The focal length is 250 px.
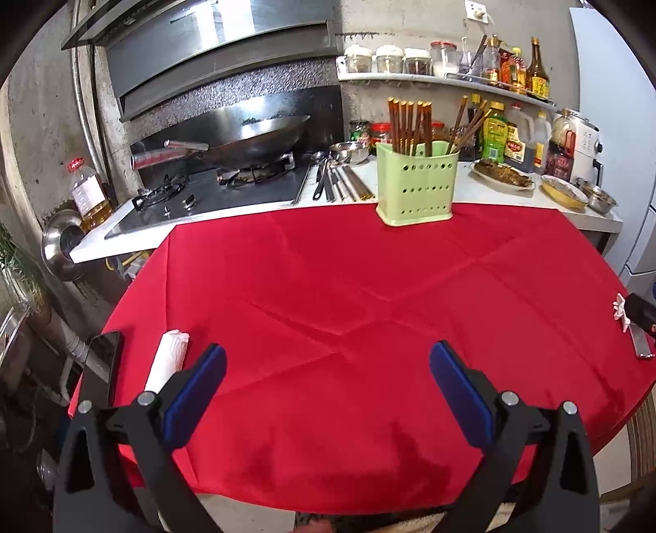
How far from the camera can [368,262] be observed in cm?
38.9

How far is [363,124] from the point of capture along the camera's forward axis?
0.73 metres

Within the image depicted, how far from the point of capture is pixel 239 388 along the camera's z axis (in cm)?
25.6

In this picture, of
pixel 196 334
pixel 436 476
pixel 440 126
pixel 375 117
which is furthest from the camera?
pixel 375 117

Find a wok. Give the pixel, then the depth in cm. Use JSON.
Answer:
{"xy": [254, 140], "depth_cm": 52.2}

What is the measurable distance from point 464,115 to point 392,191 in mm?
649

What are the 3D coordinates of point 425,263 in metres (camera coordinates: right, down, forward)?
(0.152, -0.020, 0.372)

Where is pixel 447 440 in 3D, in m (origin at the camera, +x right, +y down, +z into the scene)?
(0.118, 0.159, 0.189)

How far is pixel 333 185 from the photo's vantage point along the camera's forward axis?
623 mm

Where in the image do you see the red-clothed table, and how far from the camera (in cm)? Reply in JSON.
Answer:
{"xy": [349, 295], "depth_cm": 34.3}

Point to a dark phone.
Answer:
(101, 365)

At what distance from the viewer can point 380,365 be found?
263mm

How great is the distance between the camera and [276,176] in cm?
69.3

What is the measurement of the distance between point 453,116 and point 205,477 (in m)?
1.12

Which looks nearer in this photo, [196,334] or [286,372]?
[286,372]

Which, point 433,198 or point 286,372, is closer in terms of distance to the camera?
point 286,372

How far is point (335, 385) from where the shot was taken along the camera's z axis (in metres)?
0.25

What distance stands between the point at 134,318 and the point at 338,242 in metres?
0.39

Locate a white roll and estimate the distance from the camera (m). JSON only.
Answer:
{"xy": [168, 361], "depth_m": 0.250}

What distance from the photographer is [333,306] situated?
0.33m

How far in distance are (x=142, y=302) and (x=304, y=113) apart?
2.536 feet

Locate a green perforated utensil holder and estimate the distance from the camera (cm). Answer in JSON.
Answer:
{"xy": [416, 185], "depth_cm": 39.6}
